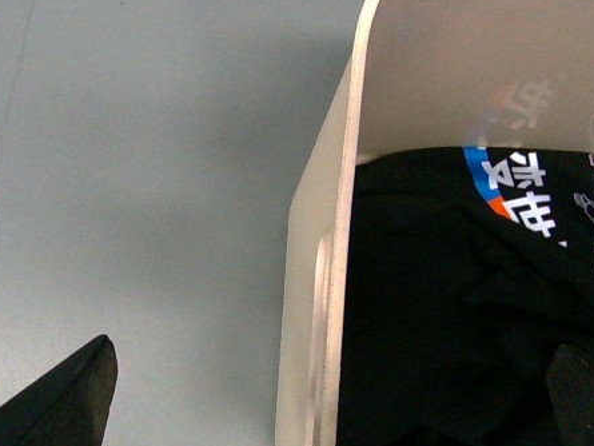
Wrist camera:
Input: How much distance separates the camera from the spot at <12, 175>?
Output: 328mm
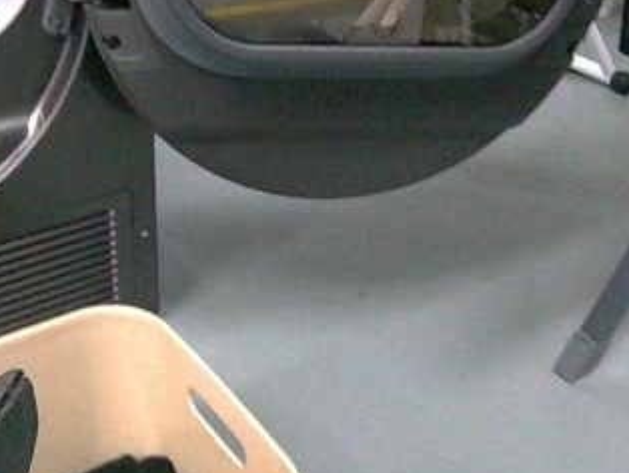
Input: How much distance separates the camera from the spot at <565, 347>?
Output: 1080mm
